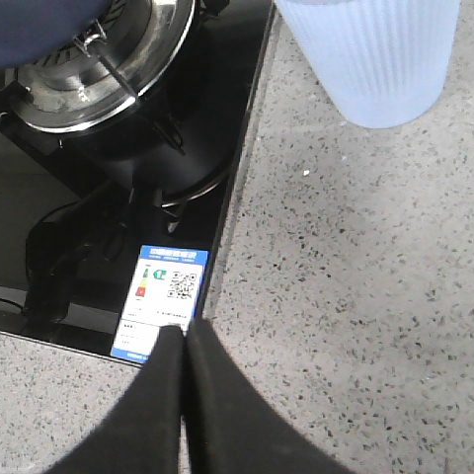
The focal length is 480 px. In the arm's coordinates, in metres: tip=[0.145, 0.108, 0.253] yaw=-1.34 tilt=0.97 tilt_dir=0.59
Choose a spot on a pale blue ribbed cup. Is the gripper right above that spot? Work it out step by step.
Pale blue ribbed cup: pixel (377, 53)
Going straight down, the gripper lands at: (322, 421)
Offset right in the picture: about 0.062 m
Offset up in the picture: about 0.128 m
Picture right, in the arm's axes = (cos(yaw), sin(yaw)) = (cos(-1.34), sin(-1.34)) = (0.229, -0.973)
Picture up, in the arm's axes = (-sin(yaw), cos(yaw)) = (0.973, 0.229)
Move = offset right * picture right + offset up * picture up = 0.062 * (0.229, -0.973) + 0.128 * (0.973, 0.229) = (0.139, -0.031) m
New position = tip + move = (0.145, 0.108) + (0.139, -0.031) = (0.284, 0.077) m
Length of the move = sqrt(0.139^2 + (-0.031)^2) = 0.142 m
Lined up (within 0.02 m)? 0.142 >= 0.02, so no
